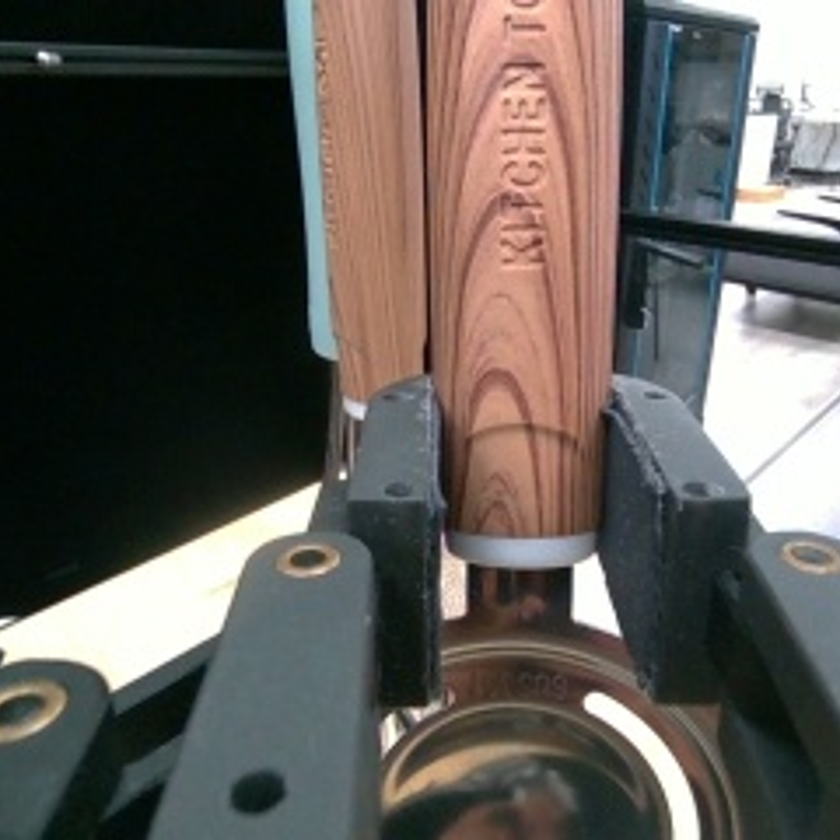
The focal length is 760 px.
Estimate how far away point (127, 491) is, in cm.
125.9
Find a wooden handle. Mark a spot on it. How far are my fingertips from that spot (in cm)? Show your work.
Where the fingertips would meet: pixel (534, 463), depth ≈ 11.2 cm
Wooden handle: pixel (526, 264), depth ≈ 8.9 cm
Ahead = object depth − fingertip depth = 8.9 − 11.2 = -2.3 cm
Right of the fingertips ≈ -0.3 cm
Down from the fingertips ≈ -2.5 cm
Straight-line distance = √(ahead² + right² + down²) = √((-2.3)² + (-0.3)² + (-2.5)²) = 3.4 cm
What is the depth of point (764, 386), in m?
2.693
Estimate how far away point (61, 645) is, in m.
0.516
